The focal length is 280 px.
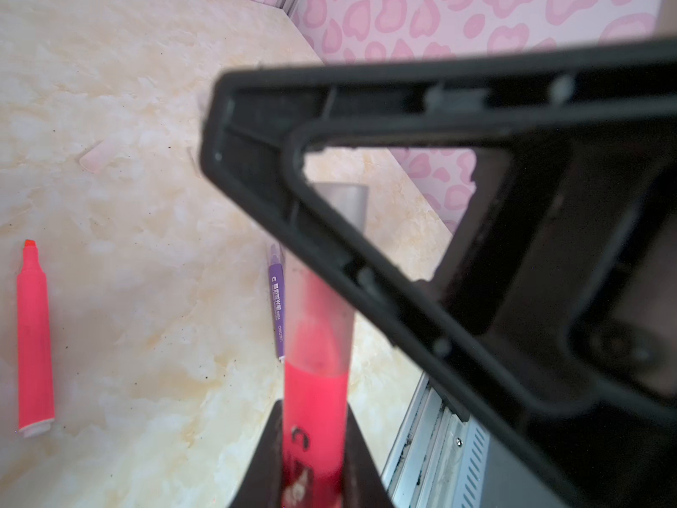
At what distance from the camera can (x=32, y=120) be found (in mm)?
225

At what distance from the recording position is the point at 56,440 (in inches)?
6.28

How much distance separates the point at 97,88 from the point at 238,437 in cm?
35.7

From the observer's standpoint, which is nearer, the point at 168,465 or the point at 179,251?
the point at 168,465

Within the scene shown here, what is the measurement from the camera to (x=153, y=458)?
0.186 metres

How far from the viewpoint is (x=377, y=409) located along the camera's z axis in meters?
0.327

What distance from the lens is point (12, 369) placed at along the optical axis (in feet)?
0.524

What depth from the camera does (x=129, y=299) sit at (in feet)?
0.710

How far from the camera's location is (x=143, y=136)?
11.36 inches

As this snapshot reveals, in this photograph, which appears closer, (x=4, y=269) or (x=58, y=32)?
(x=4, y=269)

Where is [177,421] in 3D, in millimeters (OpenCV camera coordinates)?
(-122, 118, 203)

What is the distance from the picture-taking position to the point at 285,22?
0.655 m

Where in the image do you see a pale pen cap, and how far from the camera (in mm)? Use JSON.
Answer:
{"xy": [97, 155], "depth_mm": 245}

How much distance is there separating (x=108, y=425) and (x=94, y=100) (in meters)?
0.292

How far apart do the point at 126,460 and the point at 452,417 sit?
0.369m

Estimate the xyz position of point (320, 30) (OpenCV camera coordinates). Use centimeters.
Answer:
(-4.8, -51.8, 70.3)

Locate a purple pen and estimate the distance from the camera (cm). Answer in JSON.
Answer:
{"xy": [276, 308], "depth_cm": 29.0}

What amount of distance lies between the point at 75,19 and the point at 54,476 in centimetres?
42.9

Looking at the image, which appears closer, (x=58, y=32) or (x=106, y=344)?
(x=106, y=344)
